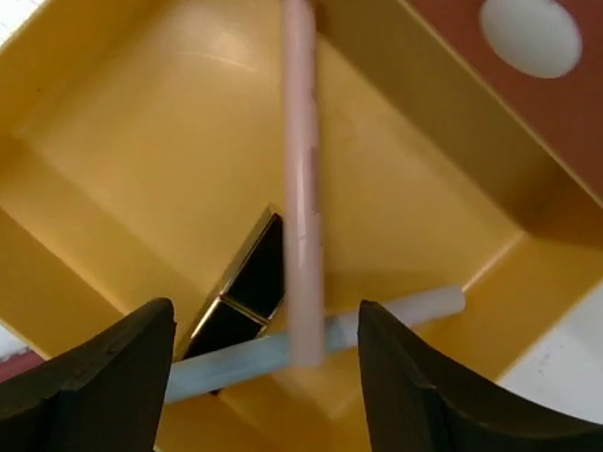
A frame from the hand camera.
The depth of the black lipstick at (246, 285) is 7.9 in.
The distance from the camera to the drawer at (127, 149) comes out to 8.2 in.
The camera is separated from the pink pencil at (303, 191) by 7.7 in.
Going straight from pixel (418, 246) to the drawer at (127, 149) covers 4.8 in.
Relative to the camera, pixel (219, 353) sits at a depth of 7.8 in.
